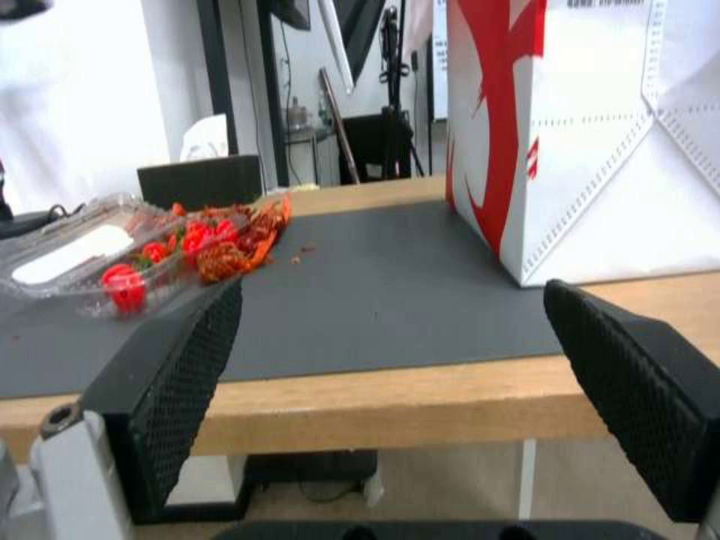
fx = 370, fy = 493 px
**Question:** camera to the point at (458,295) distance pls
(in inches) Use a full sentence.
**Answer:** The point at (458,295) appears at a camera distance of 11.1 inches.

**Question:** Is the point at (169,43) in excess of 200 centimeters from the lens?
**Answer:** No

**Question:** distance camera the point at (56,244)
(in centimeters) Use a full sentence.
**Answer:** The distance from the camera to the point at (56,244) is 42.4 centimeters.

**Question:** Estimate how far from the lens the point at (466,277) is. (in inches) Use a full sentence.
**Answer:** From the viewpoint of this photo, the point at (466,277) is 12.2 inches away.

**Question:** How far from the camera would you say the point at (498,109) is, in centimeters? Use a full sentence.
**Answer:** In this image, the depth of the point at (498,109) is roughly 30.3 centimeters.

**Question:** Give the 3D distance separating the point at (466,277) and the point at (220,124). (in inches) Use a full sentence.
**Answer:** As the crow flies, the point at (466,277) to the point at (220,124) is 26.3 inches.

